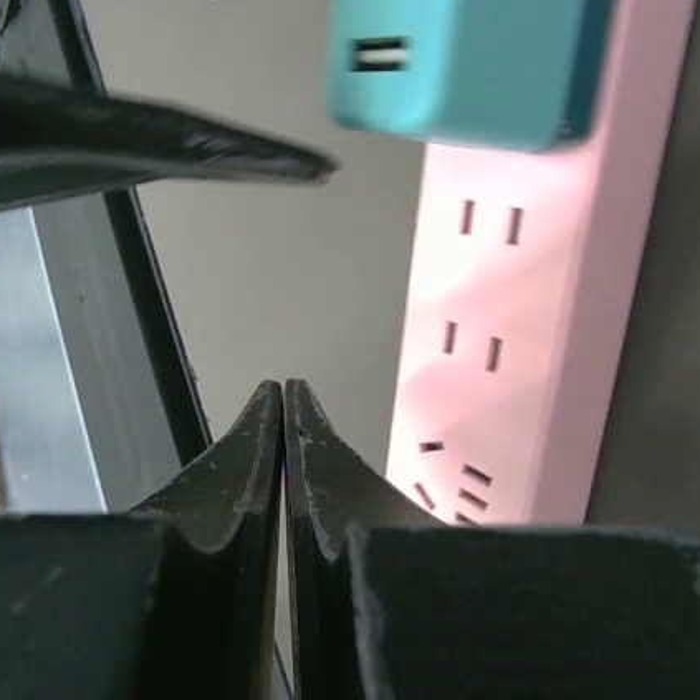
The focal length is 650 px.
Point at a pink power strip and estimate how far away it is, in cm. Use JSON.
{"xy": [528, 240], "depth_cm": 13.0}
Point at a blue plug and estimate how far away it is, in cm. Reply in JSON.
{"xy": [474, 9], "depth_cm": 8.9}
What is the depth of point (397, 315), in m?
0.202
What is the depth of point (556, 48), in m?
0.103
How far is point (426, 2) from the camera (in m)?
0.089
